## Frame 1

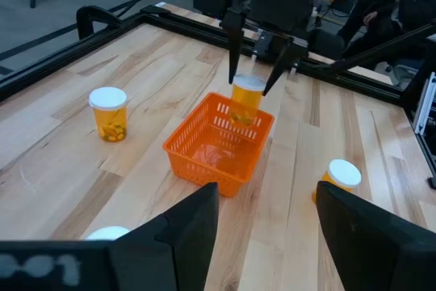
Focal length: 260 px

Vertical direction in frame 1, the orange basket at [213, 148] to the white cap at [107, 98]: up.
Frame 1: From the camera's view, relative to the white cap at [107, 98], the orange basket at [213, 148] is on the right.
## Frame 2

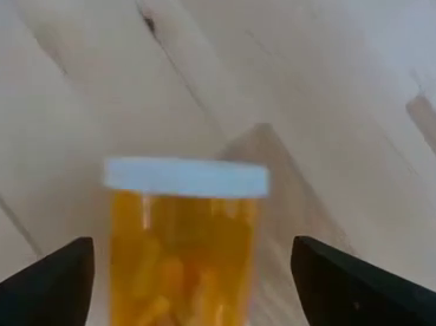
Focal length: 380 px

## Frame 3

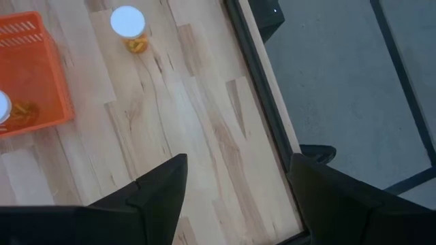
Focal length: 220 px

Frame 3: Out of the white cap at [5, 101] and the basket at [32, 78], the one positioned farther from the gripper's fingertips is the basket.
